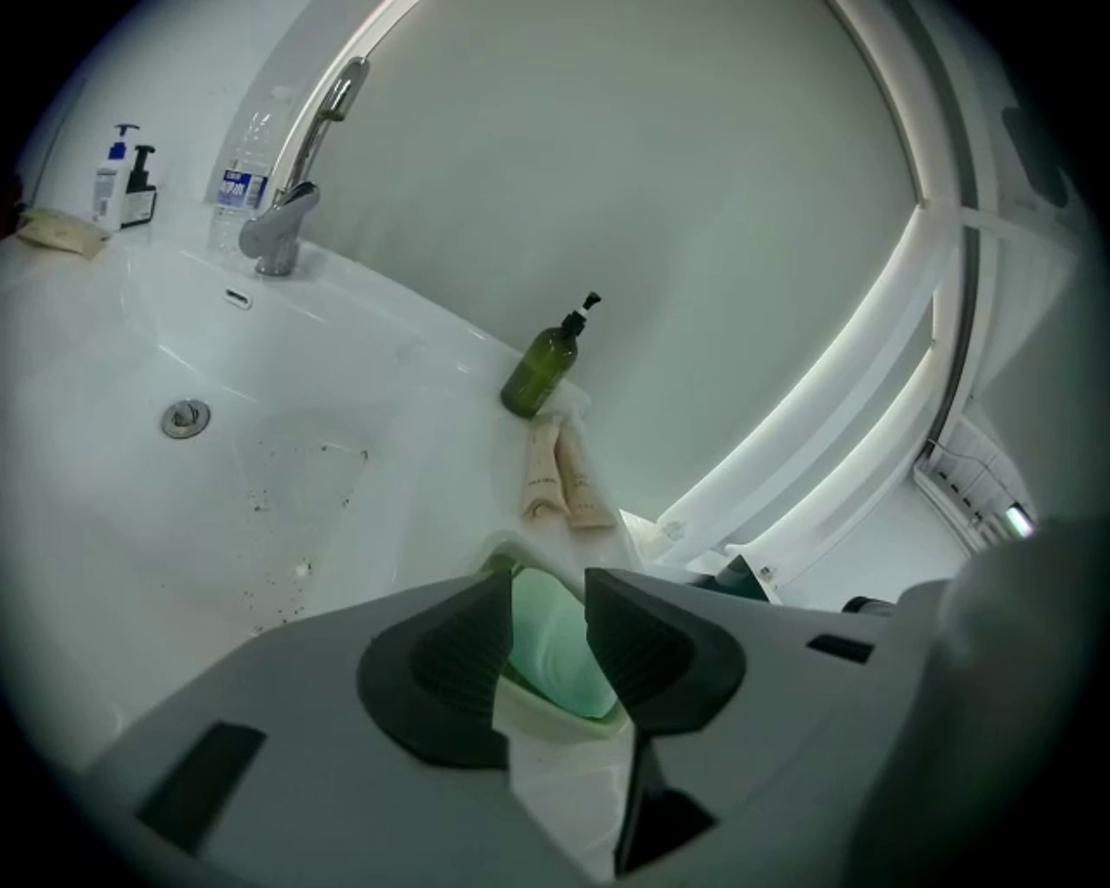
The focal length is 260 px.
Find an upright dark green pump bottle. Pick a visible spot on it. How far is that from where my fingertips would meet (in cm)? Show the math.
Where the fingertips would meet: at (570, 565), depth ≈ 11.0 cm
Upright dark green pump bottle: at (543, 368), depth ≈ 31.6 cm
Forward = object depth − fingertip depth = 31.6 − 11.0 = 20.6 cm
Right of the fingertips ≈ -1.8 cm
Down from the fingertips ≈ -14.8 cm
Total distance = √(forward² + right² + down²) = √(20.6² + (-1.8)² + (-14.8)²) = 25.4 cm
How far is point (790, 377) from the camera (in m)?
0.715
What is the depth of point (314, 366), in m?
0.197
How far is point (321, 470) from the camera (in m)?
0.194
